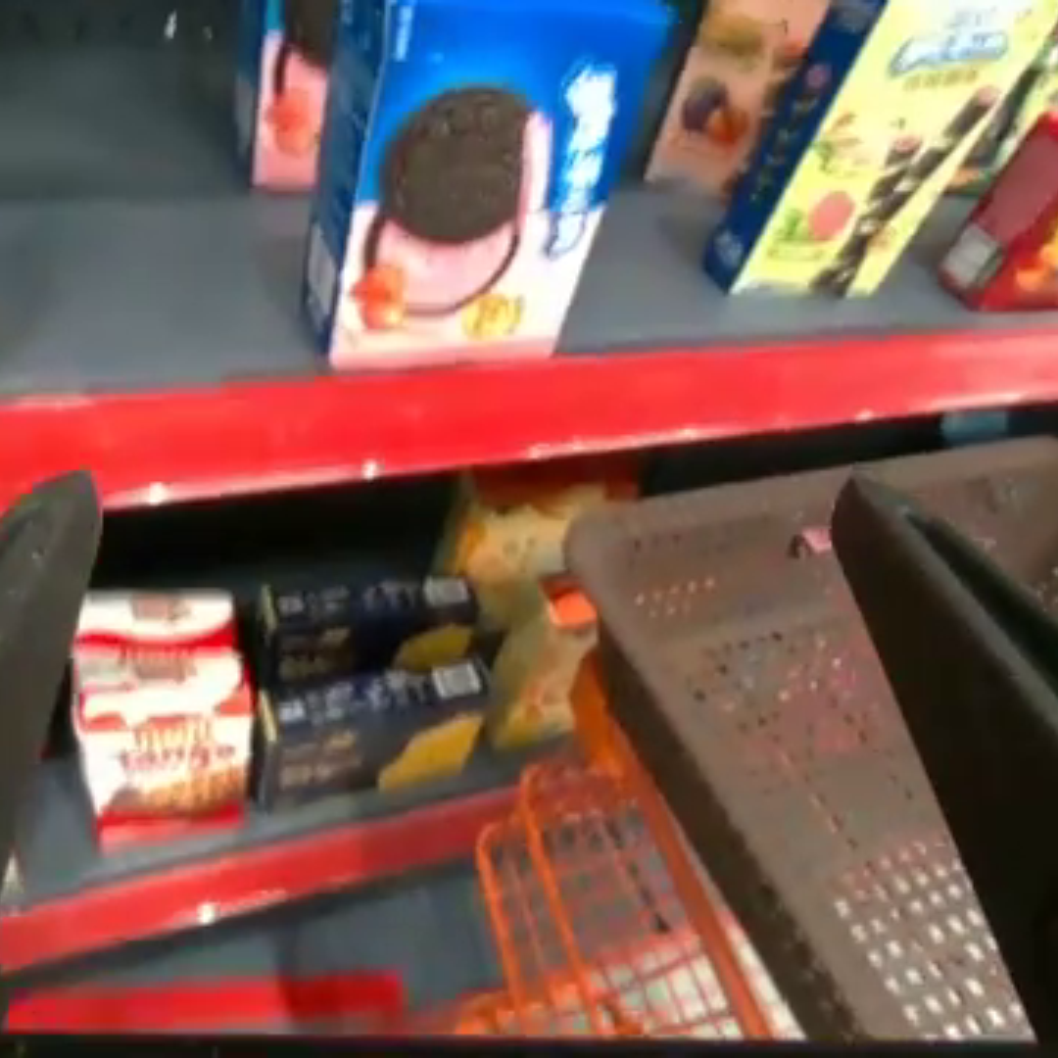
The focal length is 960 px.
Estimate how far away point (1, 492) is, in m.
0.35
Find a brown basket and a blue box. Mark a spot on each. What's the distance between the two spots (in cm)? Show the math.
Brown basket: pixel (815, 721), depth ≈ 54.3 cm
Blue box: pixel (483, 86), depth ≈ 30.9 cm
Difference across the image ≈ 32.7 cm
Depth difference = 54.3 - 30.9 = 23.4 cm
Distance = √(difference across the image² + depth difference²) = √(32.7² + 23.4²) = 40.2 cm
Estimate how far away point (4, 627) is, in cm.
9.3
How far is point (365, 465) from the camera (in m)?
0.40
